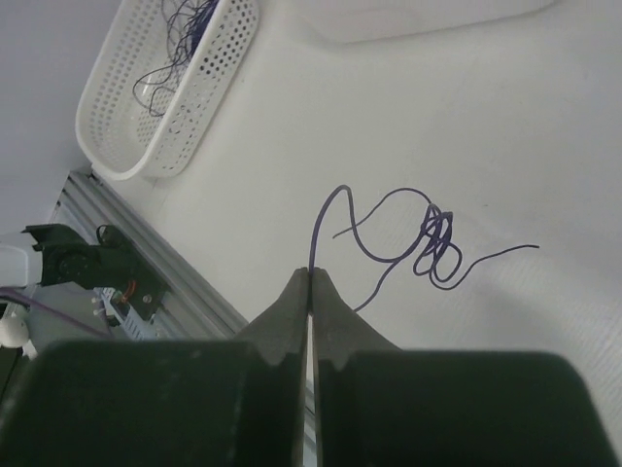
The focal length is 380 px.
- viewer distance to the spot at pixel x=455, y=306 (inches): 14.2
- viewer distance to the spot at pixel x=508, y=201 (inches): 13.8
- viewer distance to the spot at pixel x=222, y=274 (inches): 20.6
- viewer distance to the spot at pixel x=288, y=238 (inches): 18.6
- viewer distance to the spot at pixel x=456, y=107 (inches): 15.2
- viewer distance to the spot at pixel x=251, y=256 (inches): 19.7
